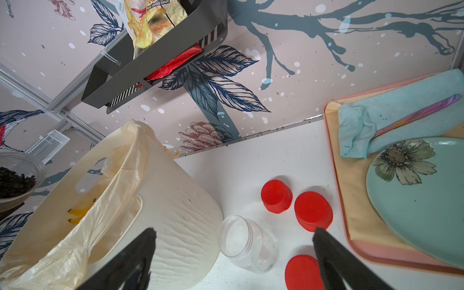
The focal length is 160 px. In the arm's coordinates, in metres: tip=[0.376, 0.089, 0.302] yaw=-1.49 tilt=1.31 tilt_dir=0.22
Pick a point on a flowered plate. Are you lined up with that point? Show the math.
Flowered plate: at (414, 178)
Going straight down, the gripper lands: below the picture
Offset right in the picture ≈ 0.222 m
Offset up in the picture ≈ 0.137 m
Picture right, in the arm's axes = (cos(yaw), sin(yaw)) = (cos(-1.49), sin(-1.49)) = (0.081, -0.997)
Picture up, in the arm's axes = (-sin(yaw), cos(yaw)) = (0.997, 0.081)
Move = offset right × picture right + offset up × picture up = 0.222 × (0.081, -0.997) + 0.137 × (0.997, 0.081) = (0.155, -0.210) m
New position = tip + move = (0.376, 0.089) + (0.155, -0.210) = (0.531, -0.121) m
Length of the move = √(0.155² + (-0.210)²) = 0.261 m
Lined up (within 0.02 m)? 0.261 ≥ 0.02, so no
